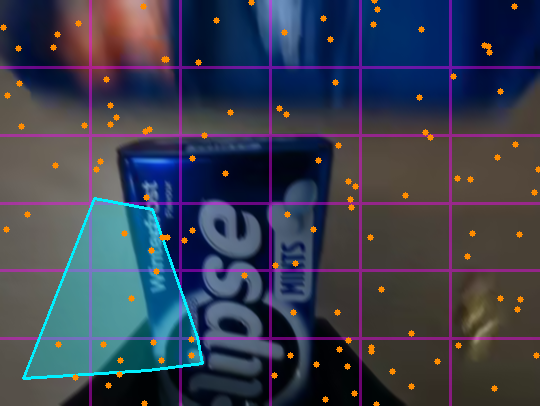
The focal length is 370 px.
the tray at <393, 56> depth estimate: 10 inches.
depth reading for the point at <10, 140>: 10 inches.
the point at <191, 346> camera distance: 3 inches.
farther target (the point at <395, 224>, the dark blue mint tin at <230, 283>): The point at <395, 224>.
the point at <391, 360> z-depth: 10 inches.
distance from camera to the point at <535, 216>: 10 inches.
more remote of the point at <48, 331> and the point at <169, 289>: The point at <48, 331>.
